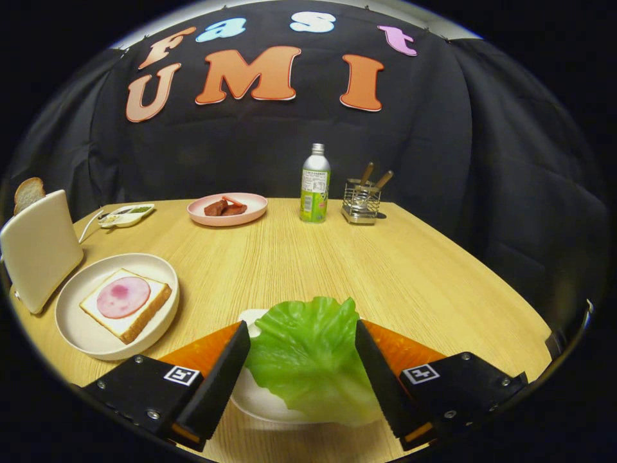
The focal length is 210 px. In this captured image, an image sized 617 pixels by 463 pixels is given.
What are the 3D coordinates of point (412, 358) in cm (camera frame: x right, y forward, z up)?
(5.6, 8.1, -7.5)

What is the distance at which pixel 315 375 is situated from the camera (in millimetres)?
118

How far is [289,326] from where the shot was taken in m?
0.160

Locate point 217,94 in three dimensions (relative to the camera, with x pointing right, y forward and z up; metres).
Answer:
(-0.326, 0.557, 0.581)

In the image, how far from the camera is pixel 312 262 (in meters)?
0.332

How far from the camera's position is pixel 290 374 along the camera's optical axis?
0.118 metres

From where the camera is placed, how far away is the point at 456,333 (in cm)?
17.5

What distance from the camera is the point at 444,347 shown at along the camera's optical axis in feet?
0.515

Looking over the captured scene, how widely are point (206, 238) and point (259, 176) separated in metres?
0.435

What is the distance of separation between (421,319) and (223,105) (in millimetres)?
874

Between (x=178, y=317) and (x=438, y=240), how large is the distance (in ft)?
1.762

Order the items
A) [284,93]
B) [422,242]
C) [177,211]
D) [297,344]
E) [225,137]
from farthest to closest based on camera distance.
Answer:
1. [225,137]
2. [284,93]
3. [177,211]
4. [422,242]
5. [297,344]

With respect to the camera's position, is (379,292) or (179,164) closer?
(379,292)

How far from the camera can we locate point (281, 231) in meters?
0.445

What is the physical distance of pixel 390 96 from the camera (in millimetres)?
594

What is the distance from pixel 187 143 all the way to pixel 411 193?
0.917 m

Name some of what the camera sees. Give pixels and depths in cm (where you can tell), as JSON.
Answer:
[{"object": "green-labelled bottle", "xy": [315, 184], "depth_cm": 45.3}, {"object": "black cloth wall", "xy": [247, 148], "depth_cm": 68.4}, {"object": "wire utensil holder", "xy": [361, 200]}]

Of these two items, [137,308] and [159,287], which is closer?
[137,308]
